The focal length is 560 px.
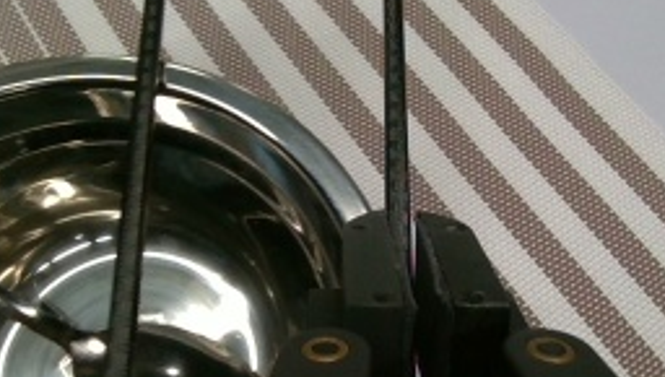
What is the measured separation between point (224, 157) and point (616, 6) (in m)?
0.169

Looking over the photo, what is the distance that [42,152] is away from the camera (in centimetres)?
14.3

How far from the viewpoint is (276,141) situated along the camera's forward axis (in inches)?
5.09

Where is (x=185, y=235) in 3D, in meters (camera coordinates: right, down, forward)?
(-0.041, 0.013, 0.160)

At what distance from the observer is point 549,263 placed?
0.172 metres

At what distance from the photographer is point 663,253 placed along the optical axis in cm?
17.5

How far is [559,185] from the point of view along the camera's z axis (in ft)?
0.603

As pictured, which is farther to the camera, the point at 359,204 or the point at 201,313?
the point at 201,313

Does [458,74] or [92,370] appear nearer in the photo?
[92,370]

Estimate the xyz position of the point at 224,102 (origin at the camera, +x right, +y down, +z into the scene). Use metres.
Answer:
(-0.025, -0.020, 0.132)

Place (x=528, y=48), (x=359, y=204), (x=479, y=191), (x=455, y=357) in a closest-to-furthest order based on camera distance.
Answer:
(x=455, y=357)
(x=359, y=204)
(x=479, y=191)
(x=528, y=48)

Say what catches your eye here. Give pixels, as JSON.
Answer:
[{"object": "thin black rod", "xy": [396, 74]}, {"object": "polished steel bowl", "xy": [63, 308]}]

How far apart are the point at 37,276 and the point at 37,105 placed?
0.050 metres

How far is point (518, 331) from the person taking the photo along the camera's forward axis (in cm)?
7.4

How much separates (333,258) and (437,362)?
0.042m

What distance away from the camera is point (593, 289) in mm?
169

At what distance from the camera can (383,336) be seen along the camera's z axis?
75mm

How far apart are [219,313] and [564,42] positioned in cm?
15.7
